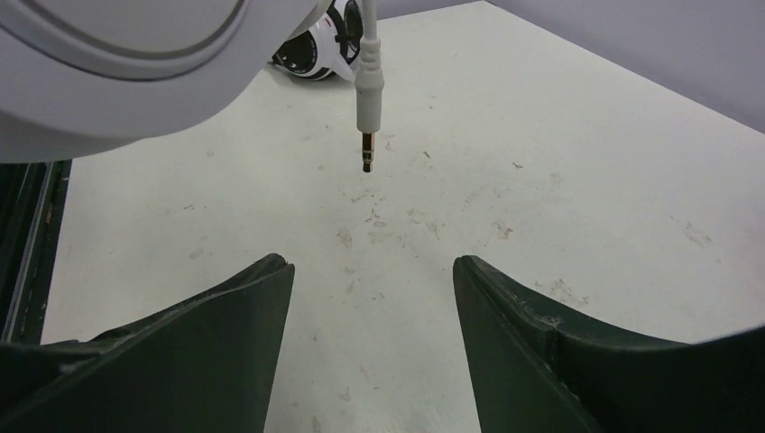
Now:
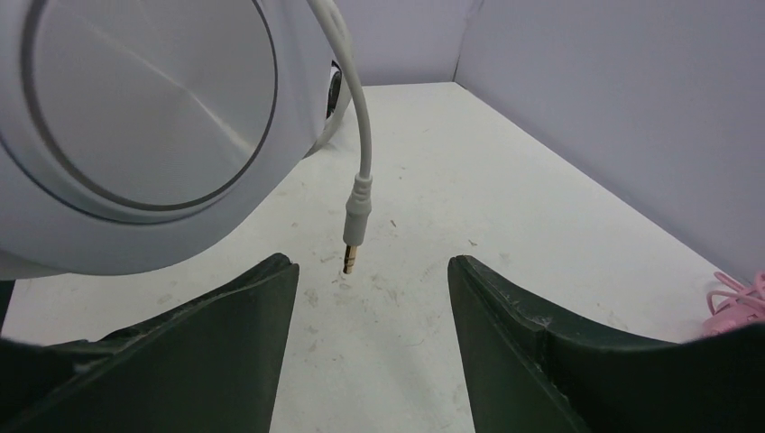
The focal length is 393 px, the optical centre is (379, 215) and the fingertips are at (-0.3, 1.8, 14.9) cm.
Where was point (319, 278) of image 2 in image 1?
[351, 218]
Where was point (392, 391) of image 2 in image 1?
[440, 326]
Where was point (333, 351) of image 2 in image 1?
[372, 290]
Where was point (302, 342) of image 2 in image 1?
[339, 283]
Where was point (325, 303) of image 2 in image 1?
[359, 243]
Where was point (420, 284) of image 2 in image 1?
[462, 214]
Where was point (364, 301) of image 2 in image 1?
[402, 237]
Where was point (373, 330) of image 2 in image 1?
[414, 265]
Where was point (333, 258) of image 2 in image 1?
[364, 196]
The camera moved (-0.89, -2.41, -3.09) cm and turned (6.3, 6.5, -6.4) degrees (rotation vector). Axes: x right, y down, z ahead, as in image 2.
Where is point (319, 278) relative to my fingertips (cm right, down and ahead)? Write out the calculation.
Match in image 1: (351, 218)
Lens distortion: small
With the camera's turn undone = (351, 218) rotated by (-6.3, -6.5, 6.4) degrees = (303, 256)
Shift in y = 256 - 278 = -22 px
Pixels from centre = 256 - 215 = 41 px
Depth = (focal length * move down - pixels from centre * move ahead) / shift = (393 * (-2.41) - 41 * (-3.09)) / (-22) = (-947.13 - (-126.69)) / (-22) = -820.44 / (-22) = 37.3 cm
Right of the camera = (x - centre x) * depth / focal length = (319 - 379) * 37.3 / 393 = -5.7 cm
Down from the camera = (y - centre y) * depth / focal length = (278 - 215) * 37.3 / 393 = 6.0 cm
Offset = (right, down, depth) - fingertips = (-5.7, 6.0, 37.3) - (-0.3, 1.8, 14.9) = (-5.4, 4.2, 22.4) cm
Is that point where the fingertips would close? no
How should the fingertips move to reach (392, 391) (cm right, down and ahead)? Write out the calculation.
Match in image 1: (440, 326)
Lens distortion: small, but there's too little parallax to triangulate reliably
Depth by eye: about 29.5 cm
Right of the camera = (x - centre x) * depth / focal length = (392 - 379) * 29.5 / 393 = 1.0 cm
Down from the camera = (y - centre y) * depth / focal length = (391 - 215) * 29.5 / 393 = 13.2 cm
Offset = (right, down, depth) - fingertips = (1.0, 13.2, 29.5) - (-0.3, 1.8, 14.9) = (1.3, 11.4, 14.6) cm
Is that point where the fingertips would close? no
